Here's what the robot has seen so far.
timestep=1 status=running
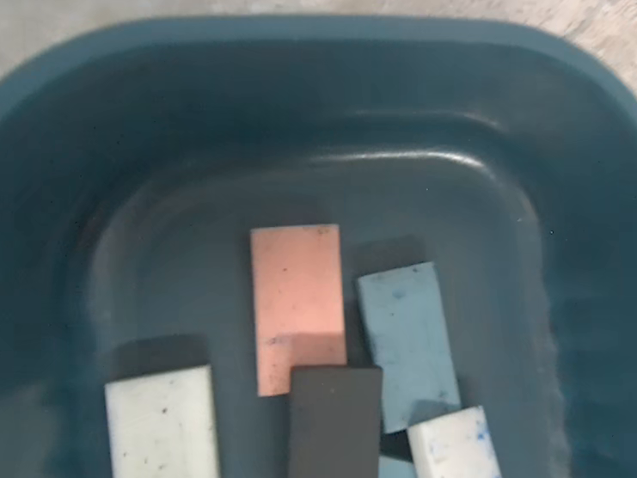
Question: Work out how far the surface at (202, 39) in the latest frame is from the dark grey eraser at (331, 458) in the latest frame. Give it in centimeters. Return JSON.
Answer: {"estimate_cm": 10.3}

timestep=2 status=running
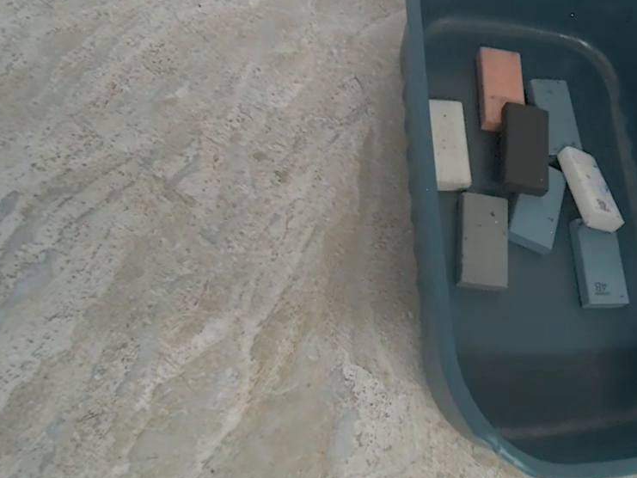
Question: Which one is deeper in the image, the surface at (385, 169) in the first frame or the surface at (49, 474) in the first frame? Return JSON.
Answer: {"estimate": "surface at (385, 169) in the first frame"}

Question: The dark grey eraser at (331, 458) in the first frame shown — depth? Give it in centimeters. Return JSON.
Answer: {"estimate_cm": 16.1}

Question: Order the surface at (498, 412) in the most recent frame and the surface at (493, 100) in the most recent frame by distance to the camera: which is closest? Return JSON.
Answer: {"estimate": "surface at (498, 412) in the most recent frame"}

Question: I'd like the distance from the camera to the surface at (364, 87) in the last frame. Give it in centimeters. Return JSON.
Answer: {"estimate_cm": 30.6}

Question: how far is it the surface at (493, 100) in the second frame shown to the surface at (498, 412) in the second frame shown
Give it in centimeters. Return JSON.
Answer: {"estimate_cm": 15.1}

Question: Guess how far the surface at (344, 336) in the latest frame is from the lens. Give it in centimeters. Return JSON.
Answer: {"estimate_cm": 26.7}

